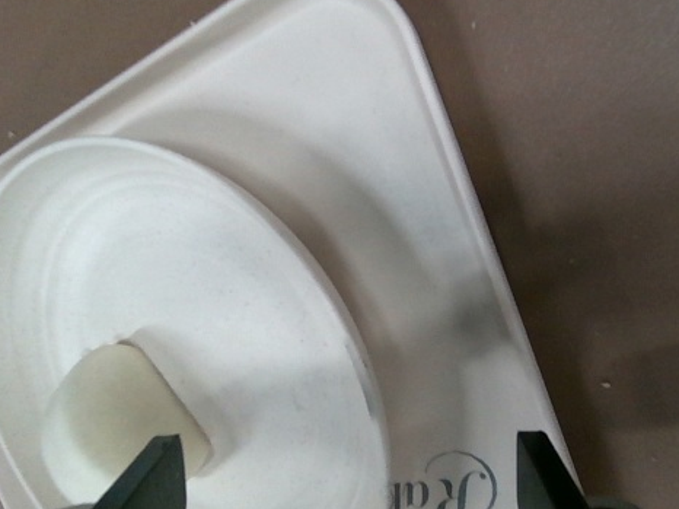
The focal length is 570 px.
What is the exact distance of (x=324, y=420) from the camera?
0.669 feet

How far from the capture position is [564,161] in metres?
0.144

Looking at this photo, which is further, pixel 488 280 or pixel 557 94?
pixel 488 280

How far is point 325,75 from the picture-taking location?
0.549 feet

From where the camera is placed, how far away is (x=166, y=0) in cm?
19.4

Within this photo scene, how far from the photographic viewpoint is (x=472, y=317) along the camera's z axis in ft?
0.546

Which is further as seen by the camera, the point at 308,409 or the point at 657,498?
the point at 308,409

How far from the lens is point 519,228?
0.509 ft

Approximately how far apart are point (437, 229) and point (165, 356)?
5.17 inches

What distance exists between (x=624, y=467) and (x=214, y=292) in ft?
0.483

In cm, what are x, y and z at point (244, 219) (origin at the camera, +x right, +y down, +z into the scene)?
(-3.2, -1.2, 19.5)

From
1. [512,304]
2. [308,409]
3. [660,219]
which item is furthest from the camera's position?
[308,409]

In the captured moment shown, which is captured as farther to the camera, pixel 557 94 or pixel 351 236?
pixel 351 236

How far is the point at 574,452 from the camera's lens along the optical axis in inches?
6.50

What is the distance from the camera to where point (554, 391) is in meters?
0.163

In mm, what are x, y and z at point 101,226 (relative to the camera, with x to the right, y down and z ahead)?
(-93, -11, 229)

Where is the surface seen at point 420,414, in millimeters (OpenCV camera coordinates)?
(27, 52, 185)

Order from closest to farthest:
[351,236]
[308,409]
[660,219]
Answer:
1. [660,219]
2. [351,236]
3. [308,409]

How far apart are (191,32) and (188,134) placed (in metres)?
0.035

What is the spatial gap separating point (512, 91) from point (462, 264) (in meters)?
0.051

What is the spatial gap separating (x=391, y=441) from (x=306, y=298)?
57 mm

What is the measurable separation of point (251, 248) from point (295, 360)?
4.3 centimetres

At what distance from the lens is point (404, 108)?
0.520ft
